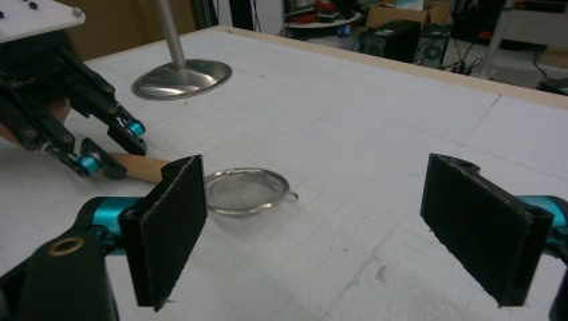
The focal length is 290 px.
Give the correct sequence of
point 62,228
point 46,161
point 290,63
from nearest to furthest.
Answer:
point 62,228, point 46,161, point 290,63

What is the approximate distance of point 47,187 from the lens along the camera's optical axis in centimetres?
25.6

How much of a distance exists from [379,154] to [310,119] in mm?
90

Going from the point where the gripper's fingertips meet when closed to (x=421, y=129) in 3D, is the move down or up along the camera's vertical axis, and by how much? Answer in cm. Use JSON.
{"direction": "up", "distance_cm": 3.7}

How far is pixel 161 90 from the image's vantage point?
0.403 meters

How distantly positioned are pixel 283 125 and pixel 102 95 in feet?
0.565

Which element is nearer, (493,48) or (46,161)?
(46,161)

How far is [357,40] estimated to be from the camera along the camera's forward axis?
2.812m

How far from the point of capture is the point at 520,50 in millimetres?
2273

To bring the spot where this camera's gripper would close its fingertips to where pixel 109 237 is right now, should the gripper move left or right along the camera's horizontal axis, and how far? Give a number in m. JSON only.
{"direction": "left", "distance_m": 0.049}

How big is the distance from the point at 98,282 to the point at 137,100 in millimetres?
396

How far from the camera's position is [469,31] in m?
2.516

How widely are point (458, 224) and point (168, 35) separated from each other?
1.404 ft

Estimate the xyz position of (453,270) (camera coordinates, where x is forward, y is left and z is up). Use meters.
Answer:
(0.169, -0.099, -0.065)

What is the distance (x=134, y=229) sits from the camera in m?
0.061

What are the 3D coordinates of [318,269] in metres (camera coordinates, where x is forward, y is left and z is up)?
(0.176, -0.021, -0.067)

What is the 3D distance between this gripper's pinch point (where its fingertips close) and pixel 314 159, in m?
0.152

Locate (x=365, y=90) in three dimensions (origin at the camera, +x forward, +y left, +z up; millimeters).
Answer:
(369, -103, 89)

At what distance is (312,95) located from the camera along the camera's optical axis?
1.207 ft

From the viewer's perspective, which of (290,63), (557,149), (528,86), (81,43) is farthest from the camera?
(528,86)

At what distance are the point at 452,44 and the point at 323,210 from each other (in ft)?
9.392

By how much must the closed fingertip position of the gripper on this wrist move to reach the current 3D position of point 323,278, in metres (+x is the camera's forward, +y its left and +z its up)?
(0.058, -0.015, -0.064)

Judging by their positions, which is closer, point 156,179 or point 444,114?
point 156,179

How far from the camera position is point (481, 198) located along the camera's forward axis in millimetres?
76

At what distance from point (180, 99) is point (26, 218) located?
21.3 cm

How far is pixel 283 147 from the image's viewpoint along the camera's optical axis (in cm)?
28.0

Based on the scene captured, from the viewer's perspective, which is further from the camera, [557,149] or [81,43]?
[81,43]
